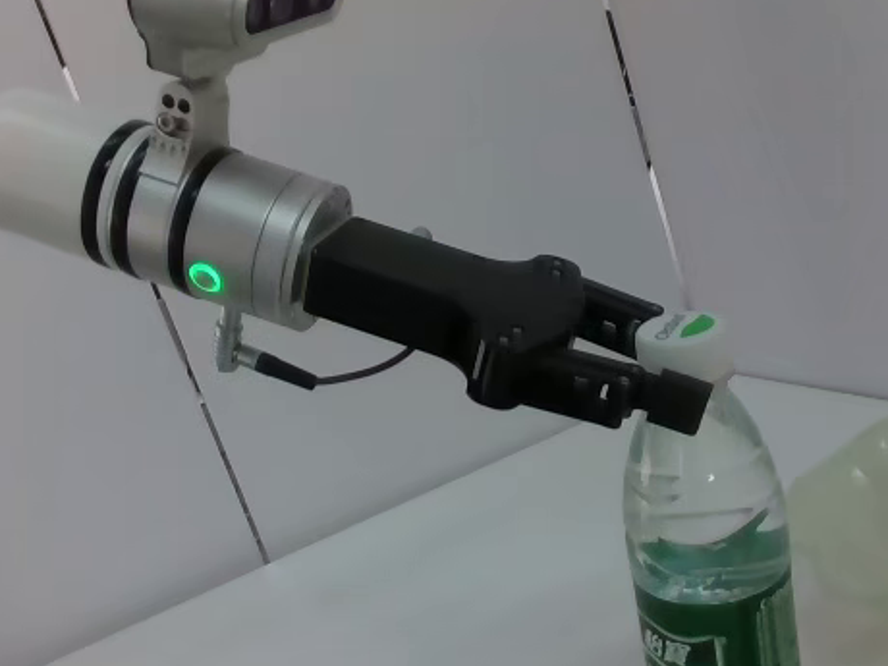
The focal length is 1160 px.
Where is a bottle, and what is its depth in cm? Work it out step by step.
Location: (701, 497)
Edges: (630, 555), (787, 535)
Apparent span = √((787 - 630)² + (555 - 535)²) = 158 px
Physical span ≈ 6.0 cm
Depth = focal length · physical span / apparent span = 1160 · 6.0 / 158 = 44.1 cm
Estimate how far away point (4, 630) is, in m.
0.85
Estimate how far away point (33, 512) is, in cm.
84.3
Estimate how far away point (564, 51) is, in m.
0.92
